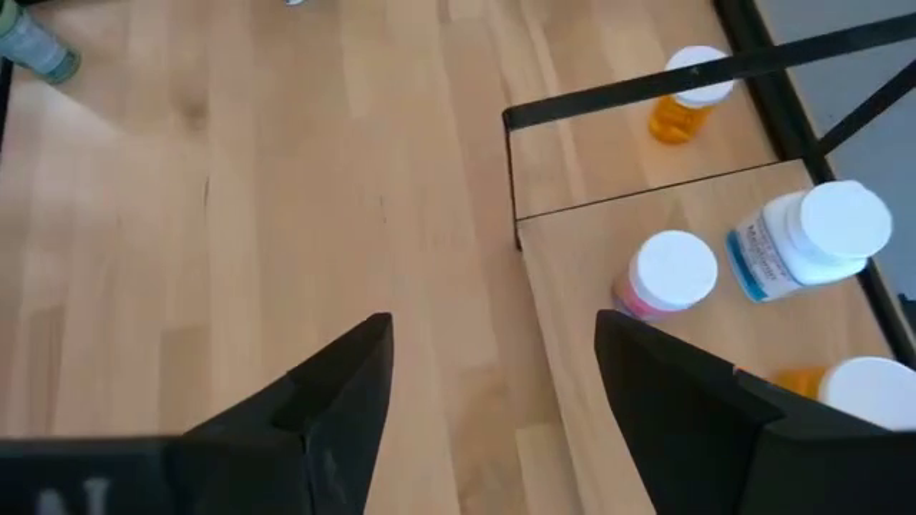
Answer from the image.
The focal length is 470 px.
Input: If the gripper was sweeping leftward in the camera view to line up with the orange bottle at 681,109 and stopped now, which describes its error, overshot or stopped short?
Output: overshot
Input: Treating the picture as a map oriented with south at the top, which is further south: the orange bottle at 681,109 or the white cap at 869,385?
Output: the orange bottle
Input: If the image is rotated 180 degrees, which side of the orange bottle at 681,109 does the white cap at 869,385 end up on: right or left?
Output: left
Input: If the white cap at 869,385 and the orange bottle at 681,109 swapped places, would the white cap at 869,385 look smaller to the camera afterward?
Output: yes
Input: Would the orange bottle at 681,109 need a longer hook than the white cap at 869,385 to pull it in to the camera?
Output: yes
